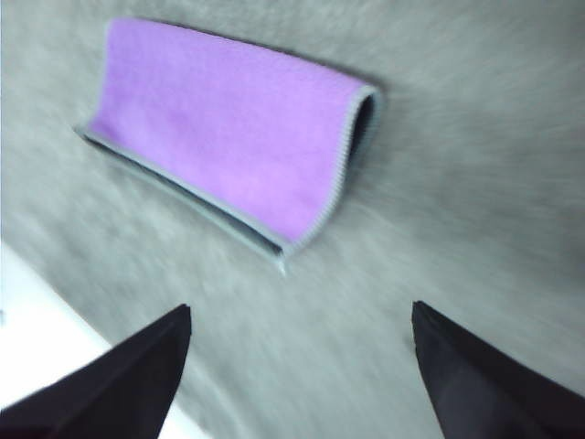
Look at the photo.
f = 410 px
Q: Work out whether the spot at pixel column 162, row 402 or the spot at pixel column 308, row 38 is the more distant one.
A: the spot at pixel column 308, row 38
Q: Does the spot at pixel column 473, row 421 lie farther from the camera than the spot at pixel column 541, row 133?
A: no
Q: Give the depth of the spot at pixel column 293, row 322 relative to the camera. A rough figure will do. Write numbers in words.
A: twenty-five centimetres
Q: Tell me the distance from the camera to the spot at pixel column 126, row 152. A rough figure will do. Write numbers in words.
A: thirty-three centimetres
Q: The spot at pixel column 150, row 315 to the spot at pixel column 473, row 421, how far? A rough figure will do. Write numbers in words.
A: twenty-eight centimetres
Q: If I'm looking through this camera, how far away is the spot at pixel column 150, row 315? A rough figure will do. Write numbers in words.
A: thirty-two centimetres
